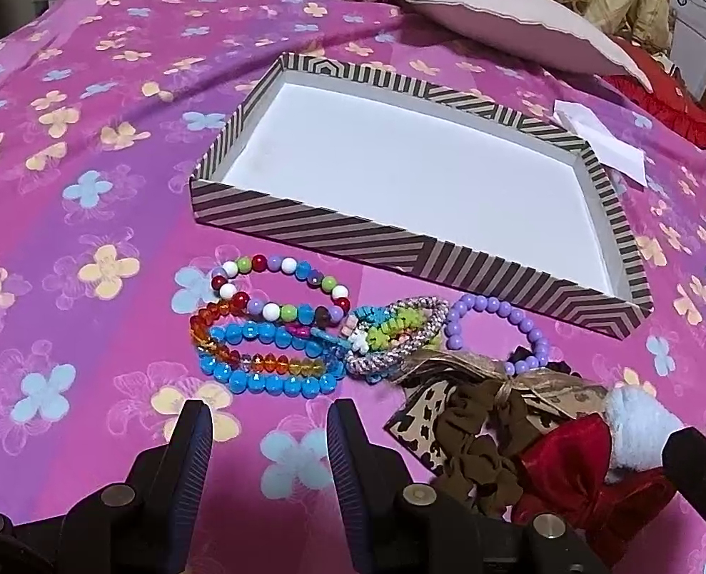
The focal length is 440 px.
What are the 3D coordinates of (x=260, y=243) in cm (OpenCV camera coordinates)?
(-5.9, -2.8, 27.7)

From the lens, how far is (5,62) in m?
0.405

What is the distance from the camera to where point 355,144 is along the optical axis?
14.30 inches

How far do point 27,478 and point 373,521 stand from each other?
186 mm

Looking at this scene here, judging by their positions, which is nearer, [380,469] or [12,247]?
[380,469]

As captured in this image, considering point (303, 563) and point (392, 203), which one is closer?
point (303, 563)

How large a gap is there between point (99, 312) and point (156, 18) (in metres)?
0.531

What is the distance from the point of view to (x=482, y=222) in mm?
333

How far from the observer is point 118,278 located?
0.785 feet

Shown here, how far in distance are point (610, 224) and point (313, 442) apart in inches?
12.50

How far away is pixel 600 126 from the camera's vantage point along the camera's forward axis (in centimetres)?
49.8

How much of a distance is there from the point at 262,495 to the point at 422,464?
8.1cm

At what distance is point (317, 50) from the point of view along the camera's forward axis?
1.603 ft

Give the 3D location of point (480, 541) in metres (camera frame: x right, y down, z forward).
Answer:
(0.024, 0.043, 0.065)

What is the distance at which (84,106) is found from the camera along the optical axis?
0.328 meters

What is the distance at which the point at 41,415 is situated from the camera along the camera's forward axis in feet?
0.579

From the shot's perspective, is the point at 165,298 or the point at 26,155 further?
the point at 26,155

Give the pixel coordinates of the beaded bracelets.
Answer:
(270, 334)
